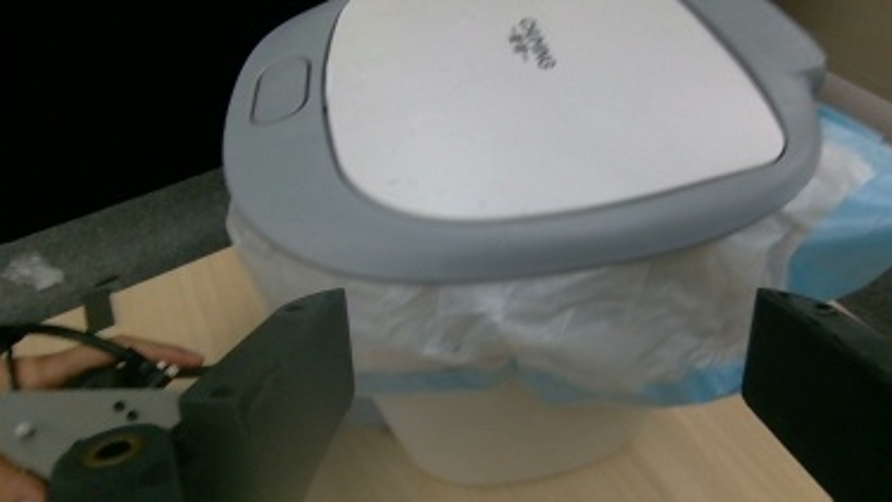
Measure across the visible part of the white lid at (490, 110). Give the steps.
Actual size ≈ 14.7 cm
Edge pixels: (329, 110), (769, 110)
Size in pixels = 769 − 329 = 440 px
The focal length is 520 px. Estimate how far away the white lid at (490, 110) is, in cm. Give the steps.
Distance = focal length × actual size / size in pixels = 520 × 14.7 / 440 = 17.4 cm
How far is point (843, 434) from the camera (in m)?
0.076
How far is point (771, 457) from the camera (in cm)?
35.0
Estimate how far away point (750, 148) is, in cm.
16.0
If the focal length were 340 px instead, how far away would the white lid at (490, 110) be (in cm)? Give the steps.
Distance = focal length × actual size / size in pixels = 340 × 14.7 / 440 = 11.4 cm
